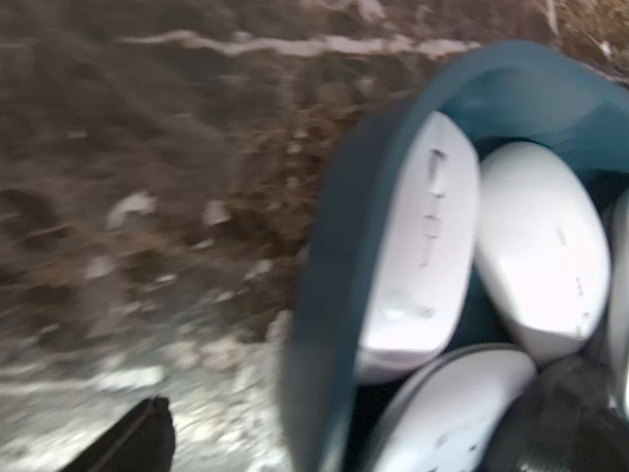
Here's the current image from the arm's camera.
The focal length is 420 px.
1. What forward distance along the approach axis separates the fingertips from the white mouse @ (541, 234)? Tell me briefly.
Around 84 millimeters to go.
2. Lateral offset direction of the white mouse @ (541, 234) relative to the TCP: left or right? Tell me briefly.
Right, that's it.
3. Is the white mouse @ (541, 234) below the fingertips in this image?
No.
